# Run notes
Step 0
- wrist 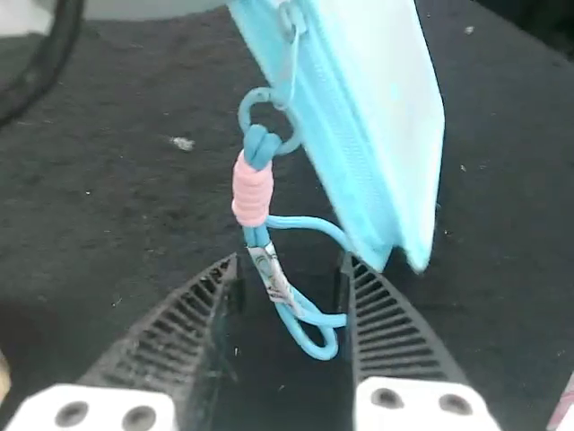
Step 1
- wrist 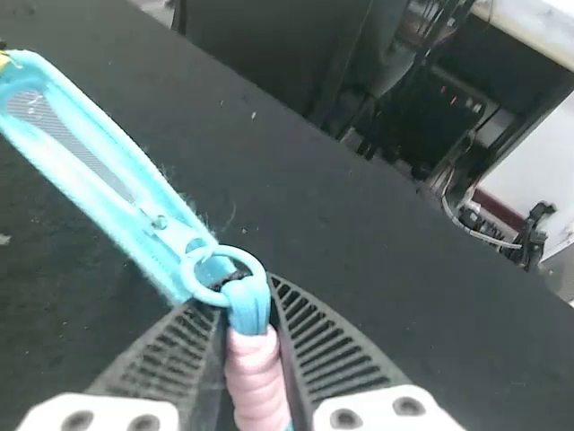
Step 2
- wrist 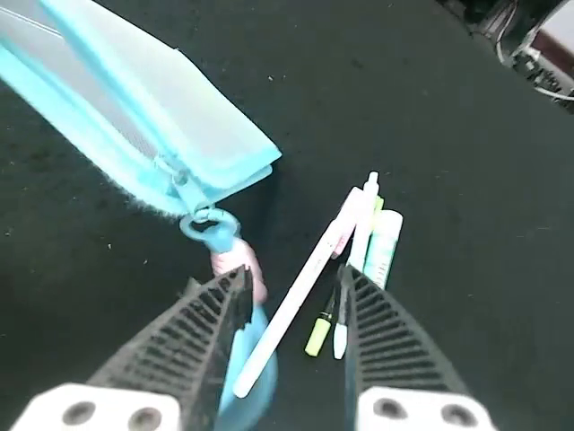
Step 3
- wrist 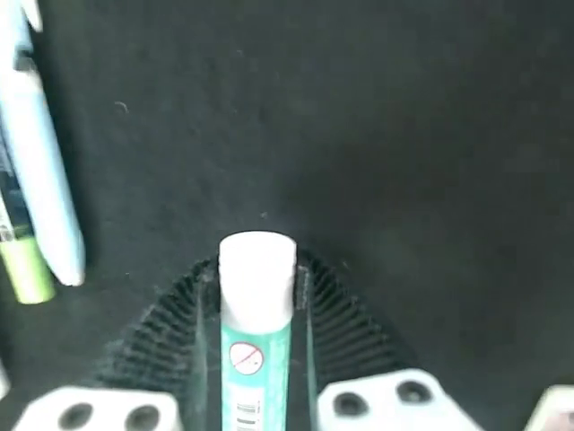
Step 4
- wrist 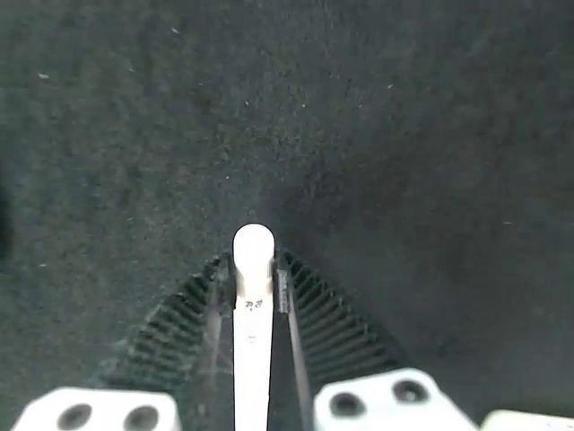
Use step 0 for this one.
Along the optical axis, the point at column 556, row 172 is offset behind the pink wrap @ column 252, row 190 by 16.1 cm.
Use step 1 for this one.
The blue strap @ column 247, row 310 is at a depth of 11.0 cm.
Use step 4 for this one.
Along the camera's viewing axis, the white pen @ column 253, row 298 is 13.0 cm out.
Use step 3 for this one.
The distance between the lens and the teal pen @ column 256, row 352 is 12.4 cm.
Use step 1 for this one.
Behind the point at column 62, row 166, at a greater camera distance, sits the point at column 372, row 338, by 19.0 cm.
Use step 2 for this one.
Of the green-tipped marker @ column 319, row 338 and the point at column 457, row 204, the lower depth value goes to the green-tipped marker @ column 319, row 338.
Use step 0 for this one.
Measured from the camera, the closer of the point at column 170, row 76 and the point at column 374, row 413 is the point at column 374, row 413.
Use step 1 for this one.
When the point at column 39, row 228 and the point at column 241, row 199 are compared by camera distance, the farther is the point at column 241, row 199.
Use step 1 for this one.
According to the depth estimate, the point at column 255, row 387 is 11.4 cm from the camera.
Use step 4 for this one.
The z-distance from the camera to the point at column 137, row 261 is 14.2 cm.
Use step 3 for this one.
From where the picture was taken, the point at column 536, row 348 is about 17.6 cm away.
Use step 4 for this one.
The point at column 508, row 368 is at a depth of 16.9 cm.
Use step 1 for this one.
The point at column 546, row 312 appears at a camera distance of 40.9 cm.
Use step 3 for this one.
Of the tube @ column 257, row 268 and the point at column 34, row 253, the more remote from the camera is the point at column 34, row 253.
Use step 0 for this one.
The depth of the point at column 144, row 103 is 28.0 cm.
